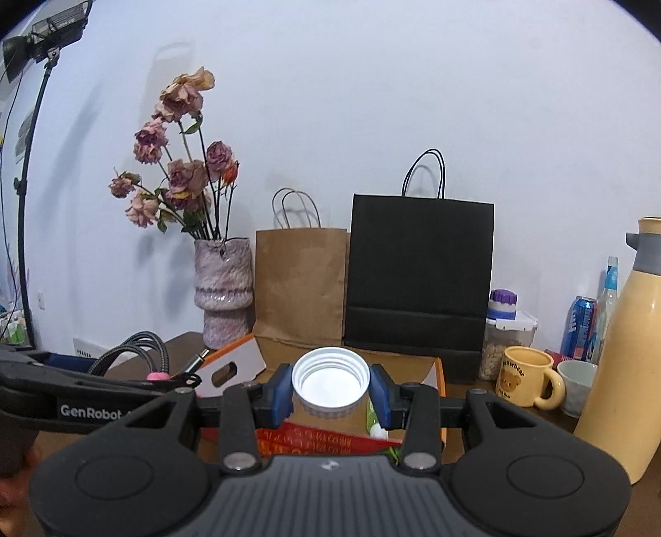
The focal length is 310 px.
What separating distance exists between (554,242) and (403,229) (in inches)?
14.37

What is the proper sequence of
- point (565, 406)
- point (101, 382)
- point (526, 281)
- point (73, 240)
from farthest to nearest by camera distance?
point (73, 240), point (526, 281), point (565, 406), point (101, 382)

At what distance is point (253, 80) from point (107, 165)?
605 millimetres

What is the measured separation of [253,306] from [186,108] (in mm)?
451

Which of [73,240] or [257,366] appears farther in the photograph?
[73,240]

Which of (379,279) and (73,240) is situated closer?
(379,279)

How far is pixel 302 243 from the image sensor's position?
0.610 m

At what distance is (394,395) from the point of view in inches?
4.07

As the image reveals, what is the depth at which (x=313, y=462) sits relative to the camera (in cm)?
5.6

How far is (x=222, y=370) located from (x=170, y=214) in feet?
1.187

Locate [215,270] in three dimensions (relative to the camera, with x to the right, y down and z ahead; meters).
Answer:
(-0.238, -0.056, 0.591)

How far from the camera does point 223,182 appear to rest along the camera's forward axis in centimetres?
44.6

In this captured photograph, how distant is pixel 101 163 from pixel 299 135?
76.8 centimetres

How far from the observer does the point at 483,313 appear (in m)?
0.491

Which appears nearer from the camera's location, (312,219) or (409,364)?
(409,364)

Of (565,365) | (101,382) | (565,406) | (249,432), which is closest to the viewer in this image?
(249,432)

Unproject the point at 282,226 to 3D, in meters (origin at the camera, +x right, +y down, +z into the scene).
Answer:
(-0.110, -0.158, 0.659)

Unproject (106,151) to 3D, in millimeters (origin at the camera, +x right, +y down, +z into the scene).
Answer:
(-792, -515, 765)

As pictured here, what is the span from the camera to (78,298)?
92.0cm

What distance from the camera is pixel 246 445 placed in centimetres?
6.2

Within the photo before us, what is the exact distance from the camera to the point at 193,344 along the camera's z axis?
666 millimetres

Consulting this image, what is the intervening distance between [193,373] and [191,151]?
2.387ft

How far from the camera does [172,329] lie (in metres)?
0.809
